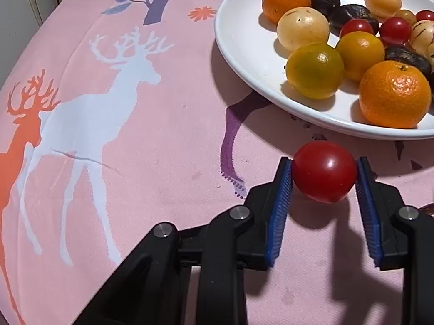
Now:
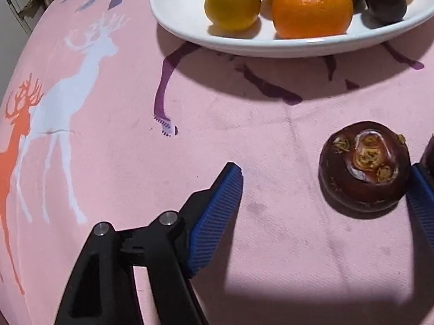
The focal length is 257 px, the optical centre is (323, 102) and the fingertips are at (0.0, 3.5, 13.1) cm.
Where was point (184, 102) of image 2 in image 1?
[258, 163]
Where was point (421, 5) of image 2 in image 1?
out of view
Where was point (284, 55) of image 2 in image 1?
[367, 137]
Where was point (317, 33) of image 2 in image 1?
[403, 124]
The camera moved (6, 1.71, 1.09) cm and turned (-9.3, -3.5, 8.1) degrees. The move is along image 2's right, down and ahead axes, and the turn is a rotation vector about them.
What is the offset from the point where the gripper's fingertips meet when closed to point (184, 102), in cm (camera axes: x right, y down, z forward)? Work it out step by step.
In image 1: (258, 163)
Lens distortion: too large to triangulate
Estimated depth ≈ 14.2 cm
Right of the camera ≈ -8.6 cm
Down from the camera ≈ 0.0 cm
From the fingertips = (right, down, depth) − fingertips = (-8.6, 0.0, 14.2) − (0.0, 3.5, 13.1) = (-8.6, -3.5, 1.1) cm
Is that point where the fingertips would close? no
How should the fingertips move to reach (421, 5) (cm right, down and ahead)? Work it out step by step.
In image 1: out of view, so can't triangulate
Estimated depth ≈ 16.8 cm
Right of the camera ≈ 7.2 cm
Down from the camera ≈ -7.1 cm
From the fingertips = (right, down, depth) − fingertips = (7.2, -7.1, 16.8) − (0.0, 3.5, 13.1) = (7.2, -10.6, 3.7) cm
Is that point where the fingertips would close? no
